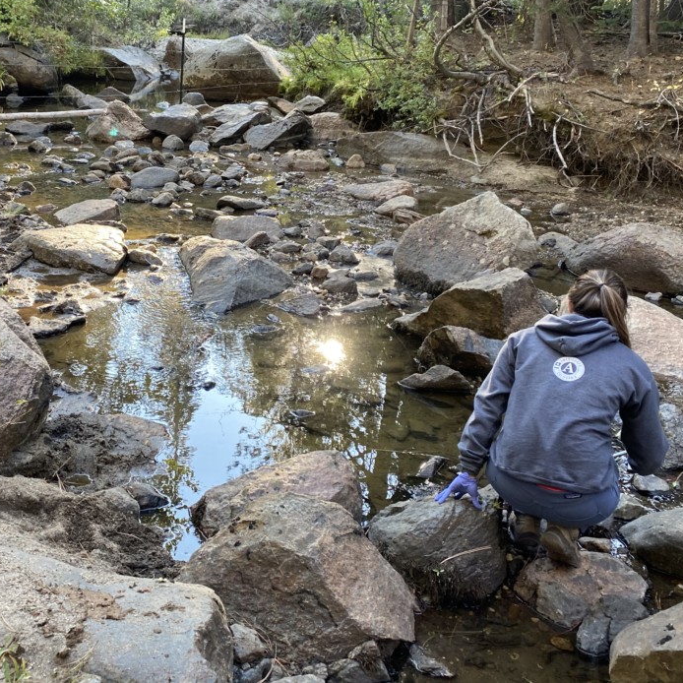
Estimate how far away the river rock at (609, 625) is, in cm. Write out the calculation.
Opposite edges: (632, 599), (579, 652)
Real size ~ 32.0 cm
Apparent size = sqrt((632 - 579)**2 + (652 - 599)**2) = 75 px
Focal length ~ 790 px
Distance from the camera = focal length * real size / apparent size = 790 * 32.0 / 75 = 337.1 cm
